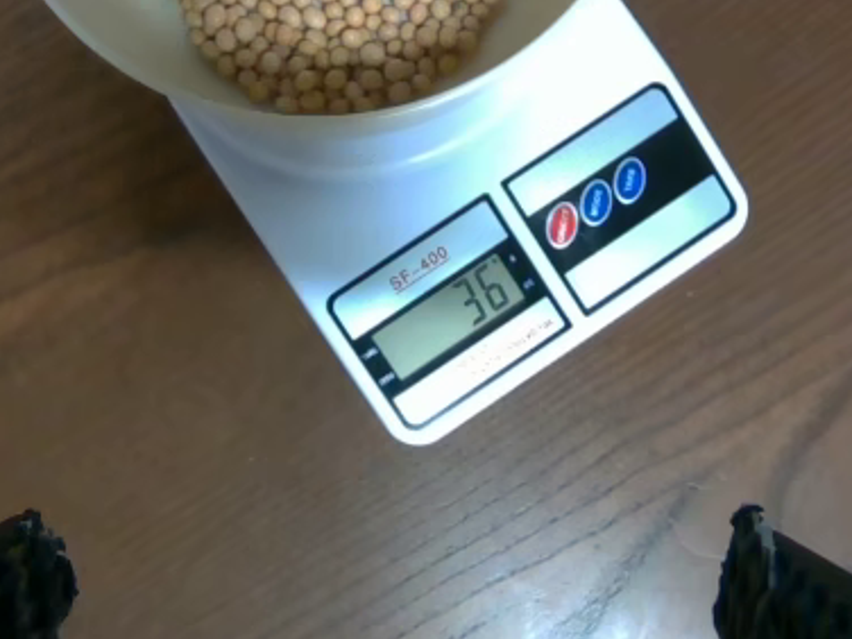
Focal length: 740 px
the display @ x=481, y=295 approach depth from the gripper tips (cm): 16
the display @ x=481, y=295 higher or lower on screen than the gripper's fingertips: higher
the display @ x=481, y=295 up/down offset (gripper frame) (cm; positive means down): 4
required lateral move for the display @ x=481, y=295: right
